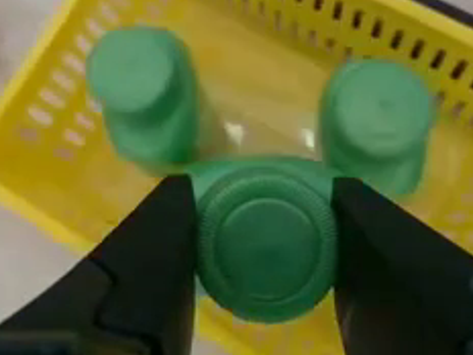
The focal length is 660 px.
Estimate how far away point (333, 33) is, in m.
0.229
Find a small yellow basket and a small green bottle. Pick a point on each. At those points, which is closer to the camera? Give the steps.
Small yellow basket: at (274, 15), depth ≈ 24.0 cm
Small green bottle: at (378, 107), depth ≈ 15.0 cm
Depths: 15.0 < 24.0
Closer to the camera: small green bottle
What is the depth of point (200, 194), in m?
0.096
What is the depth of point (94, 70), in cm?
15.9
